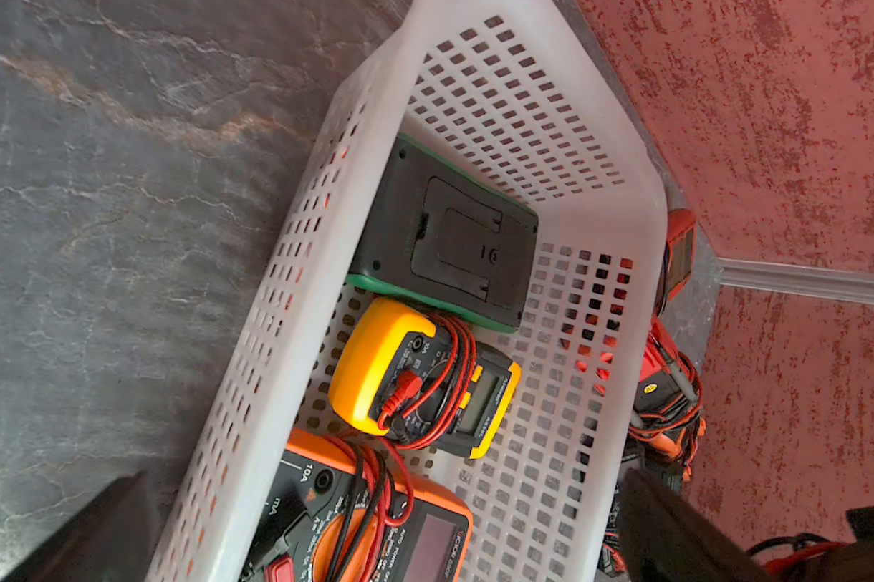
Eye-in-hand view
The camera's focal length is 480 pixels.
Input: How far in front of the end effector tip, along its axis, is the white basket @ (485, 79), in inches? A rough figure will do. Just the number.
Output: 8
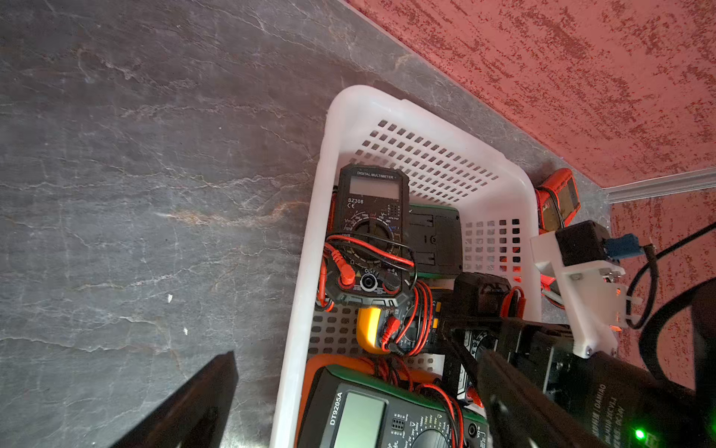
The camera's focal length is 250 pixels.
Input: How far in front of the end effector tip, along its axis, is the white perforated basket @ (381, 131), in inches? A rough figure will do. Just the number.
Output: 7
